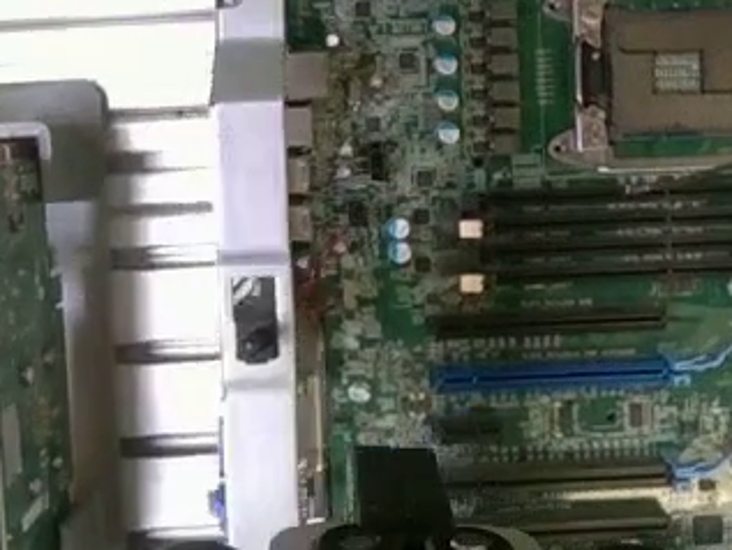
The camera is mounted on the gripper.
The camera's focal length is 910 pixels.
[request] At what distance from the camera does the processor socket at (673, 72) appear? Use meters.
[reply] 0.355
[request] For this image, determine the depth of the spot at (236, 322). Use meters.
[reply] 0.209
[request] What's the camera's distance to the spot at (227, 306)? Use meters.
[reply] 0.209
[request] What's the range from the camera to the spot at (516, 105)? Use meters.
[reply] 0.351
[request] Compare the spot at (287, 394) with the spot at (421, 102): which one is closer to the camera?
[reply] spot at (287, 394)
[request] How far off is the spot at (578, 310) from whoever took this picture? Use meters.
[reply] 0.365
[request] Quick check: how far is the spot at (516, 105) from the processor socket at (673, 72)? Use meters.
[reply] 0.064
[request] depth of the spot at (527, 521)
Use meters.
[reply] 0.371
